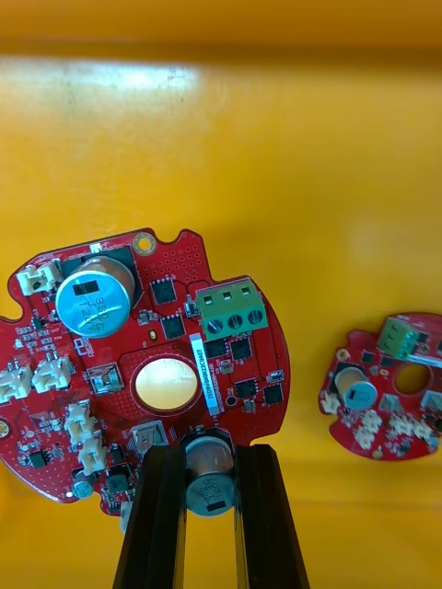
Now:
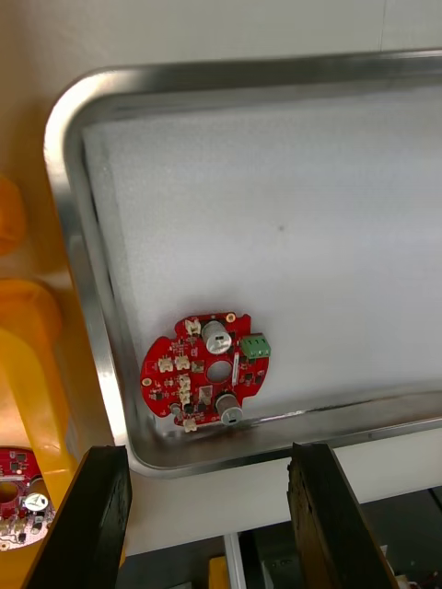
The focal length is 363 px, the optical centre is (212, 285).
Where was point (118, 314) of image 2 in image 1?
out of view
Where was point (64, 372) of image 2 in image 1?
out of view
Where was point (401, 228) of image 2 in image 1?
out of view
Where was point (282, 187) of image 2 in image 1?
out of view
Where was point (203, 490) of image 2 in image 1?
out of view
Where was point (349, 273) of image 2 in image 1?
out of view
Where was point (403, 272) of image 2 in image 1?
out of view
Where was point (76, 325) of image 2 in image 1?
out of view
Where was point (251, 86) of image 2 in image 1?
out of view
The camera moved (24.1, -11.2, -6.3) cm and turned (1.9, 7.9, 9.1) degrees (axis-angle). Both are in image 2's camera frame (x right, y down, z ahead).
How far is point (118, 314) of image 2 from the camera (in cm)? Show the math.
Match in image 1: out of view, so can't triangulate
Depth ≈ 22.5 cm
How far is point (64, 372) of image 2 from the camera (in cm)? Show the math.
Match in image 1: out of view, so can't triangulate
Depth ≈ 24.4 cm
